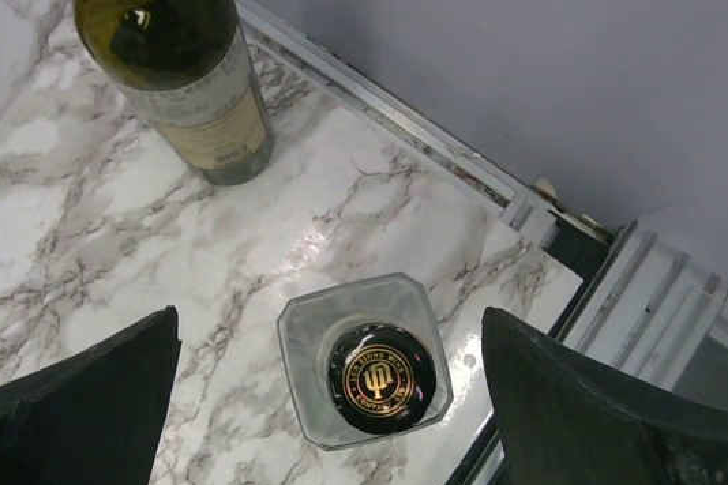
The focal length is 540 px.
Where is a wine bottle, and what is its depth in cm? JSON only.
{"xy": [156, 6], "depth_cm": 22.2}
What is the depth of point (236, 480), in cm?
39.5
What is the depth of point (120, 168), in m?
0.427
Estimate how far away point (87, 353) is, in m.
0.111
